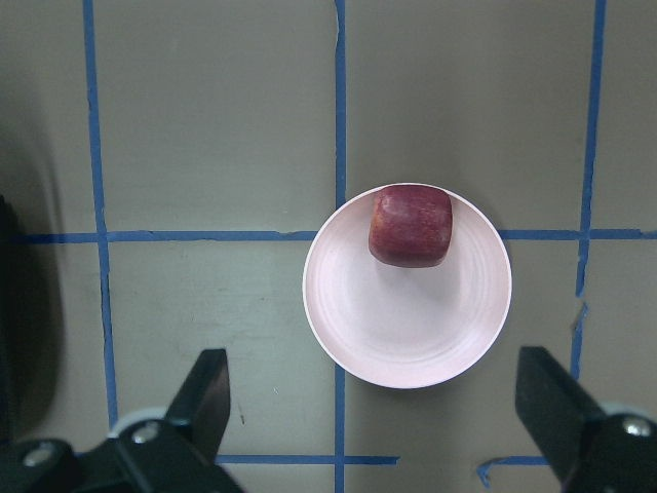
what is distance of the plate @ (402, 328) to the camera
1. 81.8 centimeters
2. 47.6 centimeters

2.

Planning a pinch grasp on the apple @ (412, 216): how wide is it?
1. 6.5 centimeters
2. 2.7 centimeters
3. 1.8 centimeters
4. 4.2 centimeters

1.

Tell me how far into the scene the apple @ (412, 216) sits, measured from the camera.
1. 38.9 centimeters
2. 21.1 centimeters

1.

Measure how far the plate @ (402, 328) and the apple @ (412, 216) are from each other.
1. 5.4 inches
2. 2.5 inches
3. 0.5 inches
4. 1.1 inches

1.

